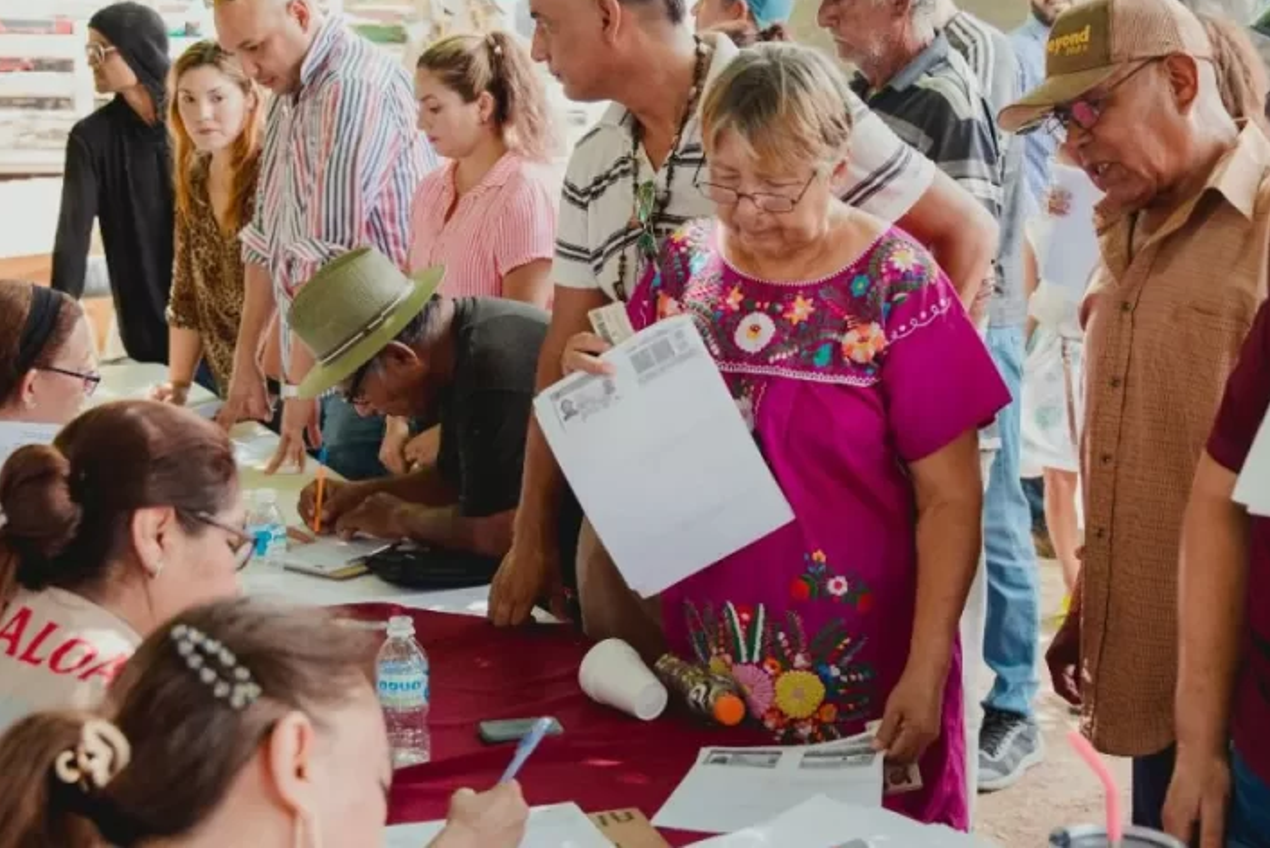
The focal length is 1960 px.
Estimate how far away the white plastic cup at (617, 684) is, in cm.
258.0
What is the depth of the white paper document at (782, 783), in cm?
232.8
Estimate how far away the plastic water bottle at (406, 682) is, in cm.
253.1
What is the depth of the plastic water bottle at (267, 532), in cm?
358.8
